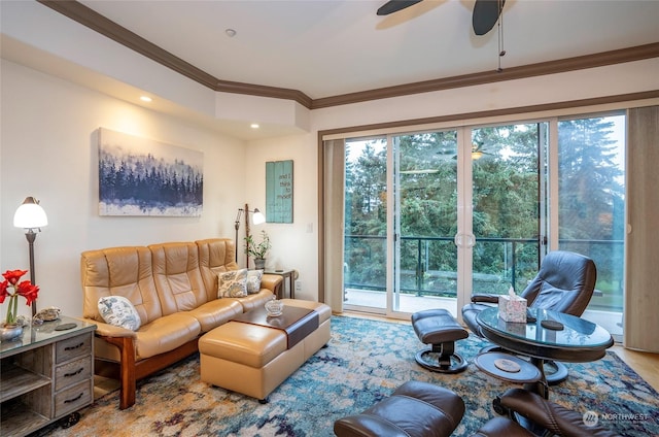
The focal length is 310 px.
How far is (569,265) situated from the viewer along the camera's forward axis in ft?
8.84

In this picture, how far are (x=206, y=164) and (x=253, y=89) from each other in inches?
47.9

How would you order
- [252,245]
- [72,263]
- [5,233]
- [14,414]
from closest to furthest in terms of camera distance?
1. [14,414]
2. [5,233]
3. [72,263]
4. [252,245]

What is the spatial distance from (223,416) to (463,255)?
3.06 m

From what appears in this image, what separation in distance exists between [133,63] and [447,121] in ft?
11.2

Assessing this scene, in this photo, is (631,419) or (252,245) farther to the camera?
(252,245)

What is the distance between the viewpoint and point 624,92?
3.11 m

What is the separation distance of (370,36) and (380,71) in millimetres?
736

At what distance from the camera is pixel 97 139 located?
119 inches

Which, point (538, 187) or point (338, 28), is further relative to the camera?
point (538, 187)

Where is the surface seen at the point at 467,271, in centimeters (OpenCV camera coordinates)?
(170, 65, 379)

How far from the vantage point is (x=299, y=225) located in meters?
4.61

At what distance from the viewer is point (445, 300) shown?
13.4 feet

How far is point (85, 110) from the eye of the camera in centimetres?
292

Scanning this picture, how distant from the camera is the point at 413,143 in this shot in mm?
4086

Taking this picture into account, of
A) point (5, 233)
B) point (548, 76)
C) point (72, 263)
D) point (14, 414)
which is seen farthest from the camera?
point (548, 76)

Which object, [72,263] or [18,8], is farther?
[72,263]

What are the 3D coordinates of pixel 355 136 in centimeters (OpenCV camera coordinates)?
(37, -114, 431)

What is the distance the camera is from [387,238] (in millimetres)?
4152

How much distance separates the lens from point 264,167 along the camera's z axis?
4.85m

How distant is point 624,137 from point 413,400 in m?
3.55

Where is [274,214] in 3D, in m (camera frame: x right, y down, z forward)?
(-0.85, -0.06, 4.75)

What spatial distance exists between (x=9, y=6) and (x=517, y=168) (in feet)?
15.5
